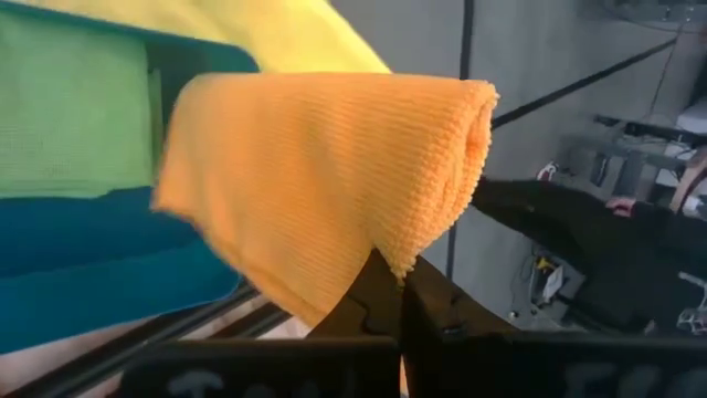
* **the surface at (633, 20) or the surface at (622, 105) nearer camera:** surface at (633, 20)
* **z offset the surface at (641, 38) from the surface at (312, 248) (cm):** 277
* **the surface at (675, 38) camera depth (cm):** 334
